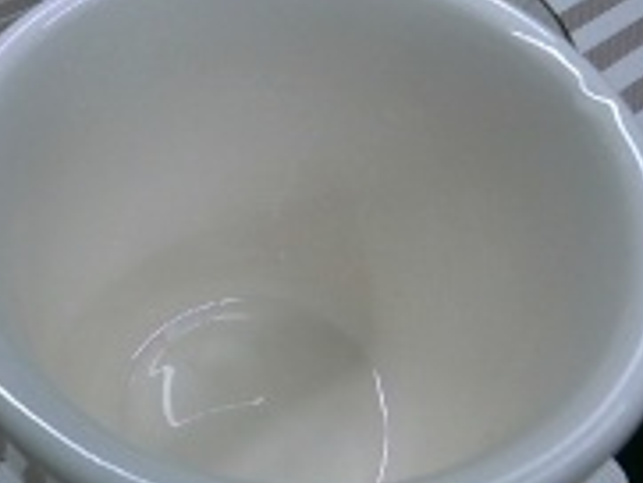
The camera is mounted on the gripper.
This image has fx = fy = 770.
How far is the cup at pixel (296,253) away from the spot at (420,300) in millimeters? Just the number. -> 23
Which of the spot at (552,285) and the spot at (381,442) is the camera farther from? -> spot at (381,442)
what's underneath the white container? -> a striped surface
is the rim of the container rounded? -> yes, it's rounded
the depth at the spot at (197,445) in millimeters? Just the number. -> 115
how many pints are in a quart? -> two pints
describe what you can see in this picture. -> the view looks down into a shiny, whitish round container that looks like a cup or mug and fills most of the frame. light reflects off its rim and near the bottom of the inside. bits of a striped grey and white surface show at the corners.
